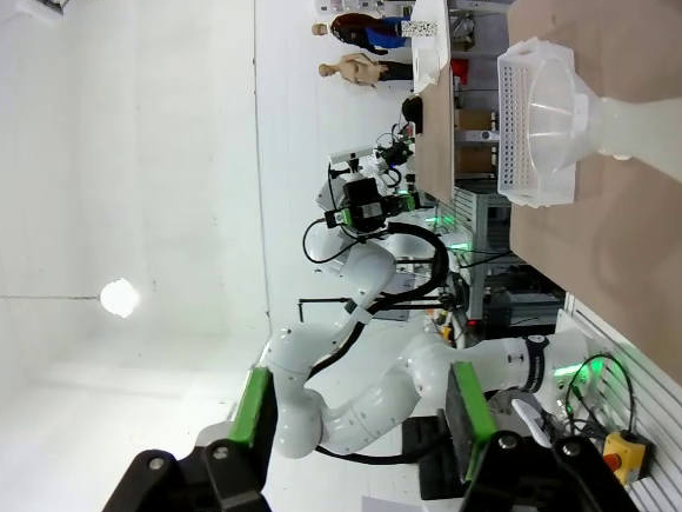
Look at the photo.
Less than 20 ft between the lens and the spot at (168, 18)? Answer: Yes.
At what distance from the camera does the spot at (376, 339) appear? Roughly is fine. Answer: Approx. 15 ft.
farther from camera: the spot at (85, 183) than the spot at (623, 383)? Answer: Yes.
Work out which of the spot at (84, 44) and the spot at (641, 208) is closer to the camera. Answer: The spot at (641, 208).
